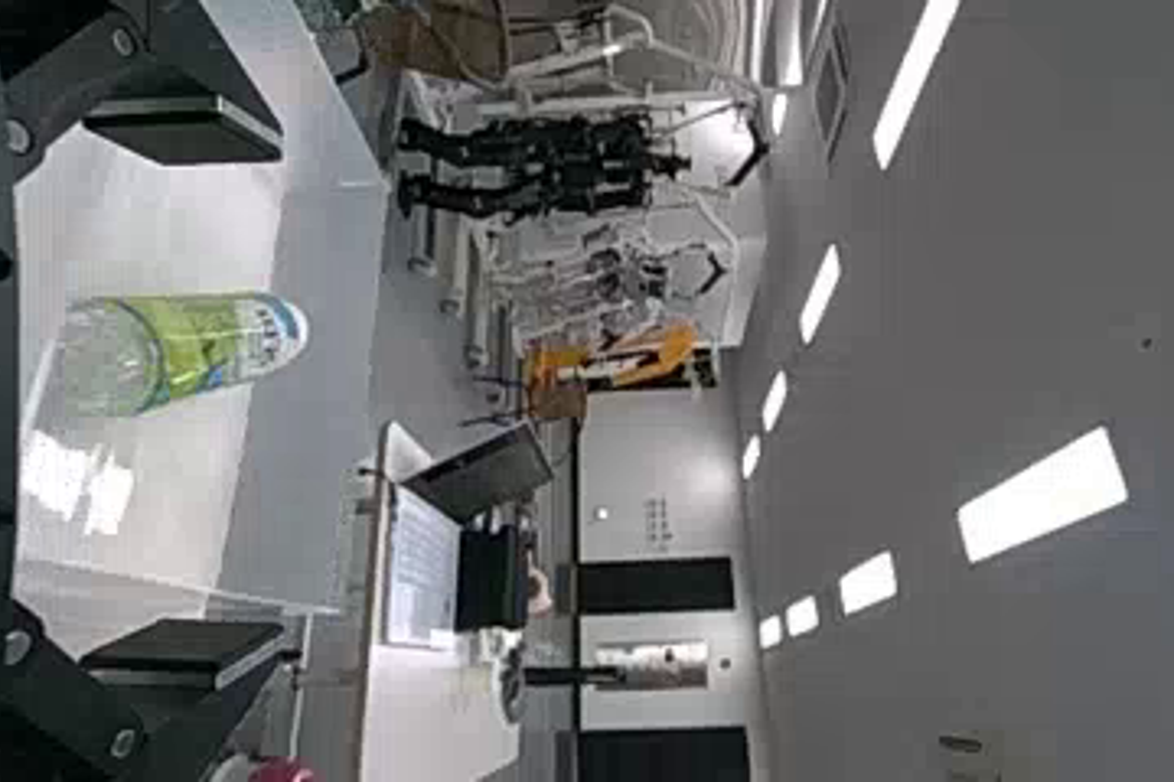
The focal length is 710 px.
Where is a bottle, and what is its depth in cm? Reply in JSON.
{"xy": [161, 350], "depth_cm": 32.7}
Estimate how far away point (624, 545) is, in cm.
801.2
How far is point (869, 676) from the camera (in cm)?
482.2
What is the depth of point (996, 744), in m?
3.230
